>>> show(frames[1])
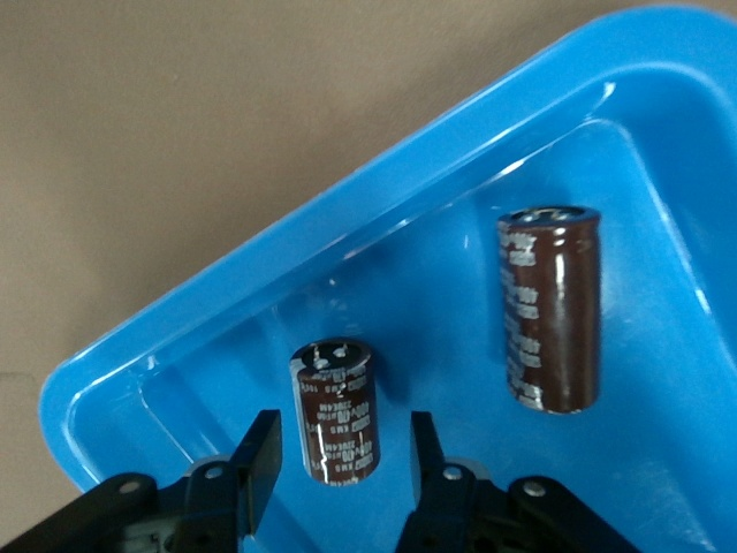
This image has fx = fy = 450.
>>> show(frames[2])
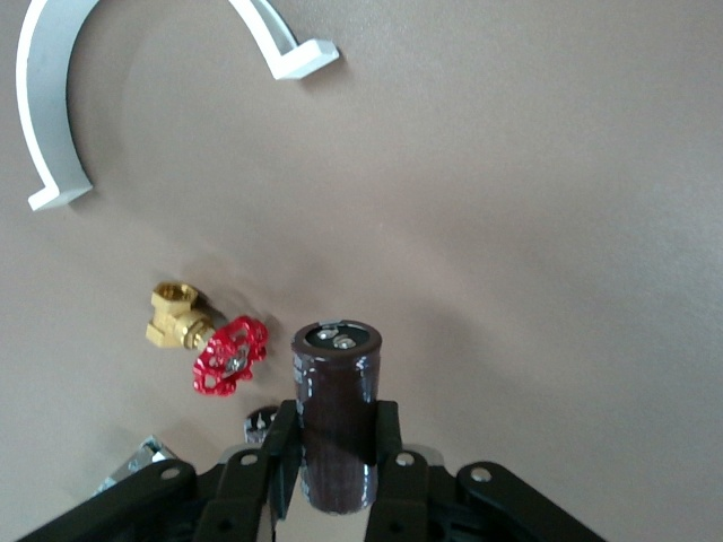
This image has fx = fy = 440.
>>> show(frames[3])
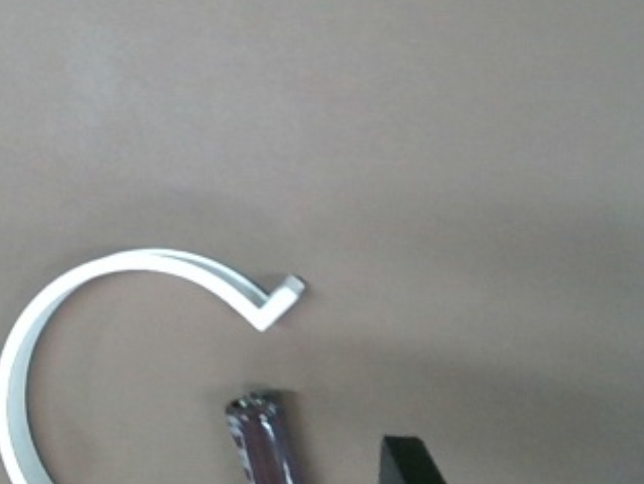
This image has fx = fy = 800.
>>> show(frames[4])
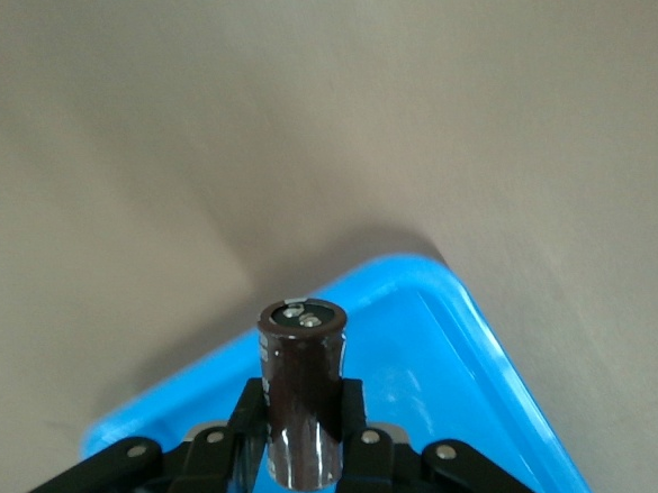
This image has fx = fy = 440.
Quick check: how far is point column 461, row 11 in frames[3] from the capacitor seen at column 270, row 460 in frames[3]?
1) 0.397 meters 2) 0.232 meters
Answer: 2
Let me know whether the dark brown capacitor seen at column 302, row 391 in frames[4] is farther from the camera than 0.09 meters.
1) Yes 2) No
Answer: 1
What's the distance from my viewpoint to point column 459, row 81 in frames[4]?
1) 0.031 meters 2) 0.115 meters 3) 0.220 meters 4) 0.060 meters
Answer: 3
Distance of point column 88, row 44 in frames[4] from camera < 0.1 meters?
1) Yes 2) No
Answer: 2
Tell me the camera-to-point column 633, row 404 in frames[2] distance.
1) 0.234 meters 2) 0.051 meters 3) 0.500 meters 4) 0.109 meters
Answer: 1
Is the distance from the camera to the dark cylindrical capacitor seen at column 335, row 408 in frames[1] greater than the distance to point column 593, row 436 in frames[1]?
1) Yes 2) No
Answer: 2
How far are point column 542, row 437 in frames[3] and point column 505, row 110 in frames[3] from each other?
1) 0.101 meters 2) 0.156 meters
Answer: 2
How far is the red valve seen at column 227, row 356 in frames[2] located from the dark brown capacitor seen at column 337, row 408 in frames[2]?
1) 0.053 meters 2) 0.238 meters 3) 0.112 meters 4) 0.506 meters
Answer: 3
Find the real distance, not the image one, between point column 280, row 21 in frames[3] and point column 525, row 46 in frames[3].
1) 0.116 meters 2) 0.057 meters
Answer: 1
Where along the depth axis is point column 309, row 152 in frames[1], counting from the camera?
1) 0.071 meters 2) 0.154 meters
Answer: 2
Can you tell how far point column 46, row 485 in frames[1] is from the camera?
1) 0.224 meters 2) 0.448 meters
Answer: 1
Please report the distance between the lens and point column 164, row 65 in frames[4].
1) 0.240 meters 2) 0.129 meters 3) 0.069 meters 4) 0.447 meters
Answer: 1
